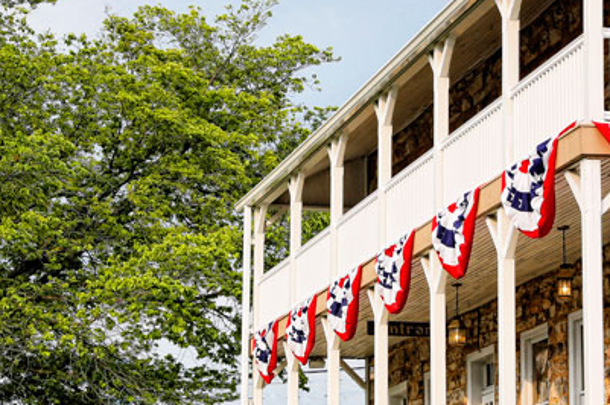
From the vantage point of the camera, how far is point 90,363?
2622 cm

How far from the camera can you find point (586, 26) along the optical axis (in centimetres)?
1299

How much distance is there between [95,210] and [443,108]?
1189cm

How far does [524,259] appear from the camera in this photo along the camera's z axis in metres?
17.3

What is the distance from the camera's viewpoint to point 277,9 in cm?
2974

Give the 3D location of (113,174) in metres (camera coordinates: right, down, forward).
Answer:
(-3.65, -0.54, 28.00)

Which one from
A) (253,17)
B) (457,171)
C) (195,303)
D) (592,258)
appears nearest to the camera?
(592,258)

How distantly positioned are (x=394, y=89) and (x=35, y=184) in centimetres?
1065

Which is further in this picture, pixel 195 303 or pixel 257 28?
pixel 257 28

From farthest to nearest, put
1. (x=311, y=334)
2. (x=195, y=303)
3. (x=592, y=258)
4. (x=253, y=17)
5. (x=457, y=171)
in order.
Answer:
(x=253, y=17) → (x=195, y=303) → (x=311, y=334) → (x=457, y=171) → (x=592, y=258)

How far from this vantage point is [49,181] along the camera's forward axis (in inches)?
1031

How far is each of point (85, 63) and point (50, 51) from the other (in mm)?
951

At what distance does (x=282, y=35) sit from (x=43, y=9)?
4812 mm

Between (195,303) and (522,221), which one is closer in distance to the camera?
(522,221)

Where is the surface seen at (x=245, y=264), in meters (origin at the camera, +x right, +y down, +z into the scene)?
(-0.94, 0.97, 23.32)

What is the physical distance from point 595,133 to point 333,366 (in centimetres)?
706

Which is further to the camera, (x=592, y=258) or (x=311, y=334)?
(x=311, y=334)

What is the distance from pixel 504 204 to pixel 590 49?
6.04 feet

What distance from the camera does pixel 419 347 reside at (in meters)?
22.0

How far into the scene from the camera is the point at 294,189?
69.4 ft

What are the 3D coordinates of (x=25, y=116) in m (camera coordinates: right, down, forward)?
(-5.15, -1.58, 27.02)

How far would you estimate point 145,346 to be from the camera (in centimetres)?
2553

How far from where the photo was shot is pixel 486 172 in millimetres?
15094
